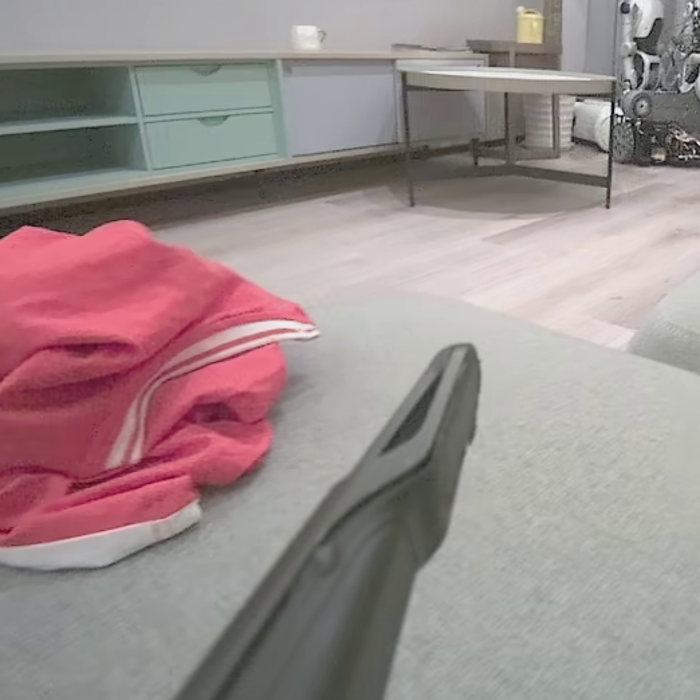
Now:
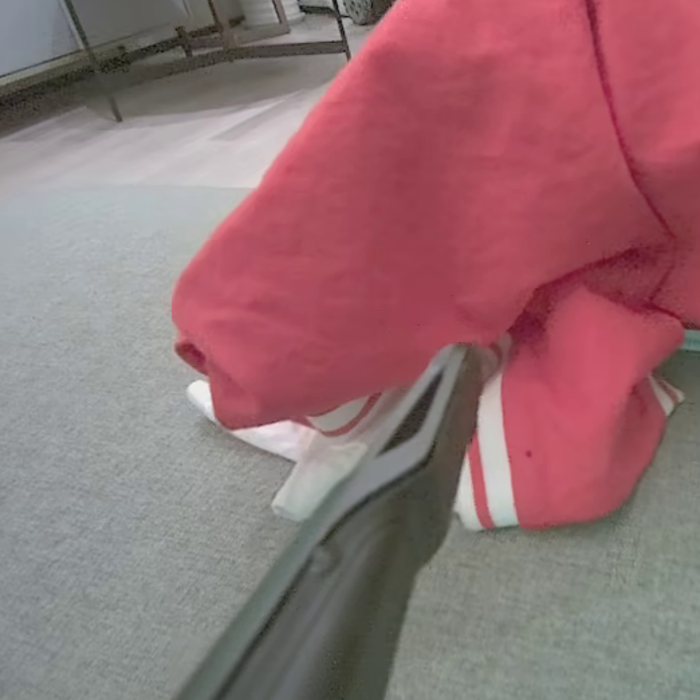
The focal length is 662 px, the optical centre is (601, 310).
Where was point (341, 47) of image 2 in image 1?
[602, 182]
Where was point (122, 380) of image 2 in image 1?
[521, 550]
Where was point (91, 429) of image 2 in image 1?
[501, 601]
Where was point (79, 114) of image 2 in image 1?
[381, 192]
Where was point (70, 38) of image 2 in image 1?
[394, 132]
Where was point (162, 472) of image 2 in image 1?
[576, 683]
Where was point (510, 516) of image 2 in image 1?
out of view
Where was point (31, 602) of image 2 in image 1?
out of view
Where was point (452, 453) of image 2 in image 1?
on the gripper
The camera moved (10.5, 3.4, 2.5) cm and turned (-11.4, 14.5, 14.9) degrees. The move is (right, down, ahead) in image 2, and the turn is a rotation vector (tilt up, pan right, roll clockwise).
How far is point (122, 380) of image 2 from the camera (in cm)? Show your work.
Match in image 1: (521, 550)
Lens distortion: small
With the camera's turn undone = (521, 550) rotated by (11.4, -14.5, -14.9) degrees = (402, 452)
Disparity in x = 402 - 122 = 280 px
Pixels from centre = 402 - 601 = -199 px
Depth = (focal length * move right - pixels from centre * move ahead) / disparity = (662 * 10.5 - (-199) * 2.5) / 280 = (6951 - (-497.5)) / 280 = 7448.5 / 280 = 26.6 cm
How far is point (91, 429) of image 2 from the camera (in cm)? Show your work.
Match in image 1: (501, 601)
Lens distortion: too large to triangulate
Depth: about 23.6 cm
